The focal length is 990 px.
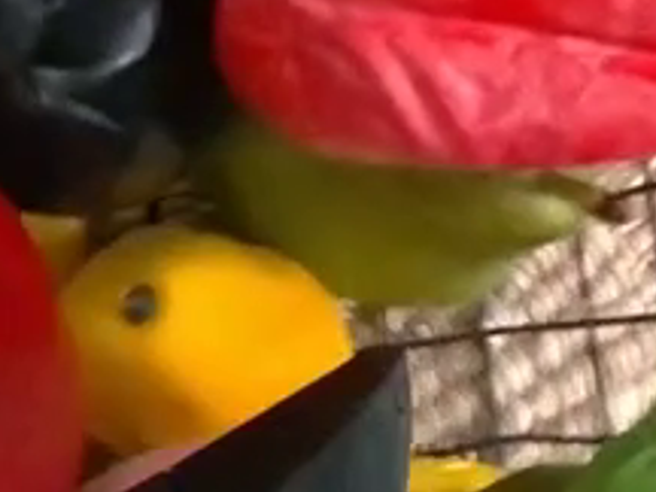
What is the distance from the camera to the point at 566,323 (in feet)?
0.860

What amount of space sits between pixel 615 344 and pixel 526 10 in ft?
0.531

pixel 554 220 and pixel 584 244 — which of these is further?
pixel 584 244

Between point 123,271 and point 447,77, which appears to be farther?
point 123,271

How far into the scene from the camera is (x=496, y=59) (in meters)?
0.130

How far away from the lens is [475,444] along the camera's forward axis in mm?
255

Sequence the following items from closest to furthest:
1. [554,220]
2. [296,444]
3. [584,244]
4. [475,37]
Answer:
[296,444], [475,37], [554,220], [584,244]

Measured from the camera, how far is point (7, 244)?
0.117 m

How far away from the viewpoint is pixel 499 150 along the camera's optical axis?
13.8 cm

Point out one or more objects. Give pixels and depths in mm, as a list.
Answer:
- lemon [201, 335]: 169 mm

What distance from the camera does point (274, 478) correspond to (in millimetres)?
77

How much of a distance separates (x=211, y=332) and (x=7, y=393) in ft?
0.191

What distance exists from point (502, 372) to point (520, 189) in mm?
111

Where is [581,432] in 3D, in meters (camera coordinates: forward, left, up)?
(0.263, -0.068, -0.051)

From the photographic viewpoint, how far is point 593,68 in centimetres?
13.3

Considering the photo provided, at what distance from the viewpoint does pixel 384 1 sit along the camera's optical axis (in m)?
0.127

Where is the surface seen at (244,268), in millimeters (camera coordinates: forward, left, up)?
(176, 13, -4)
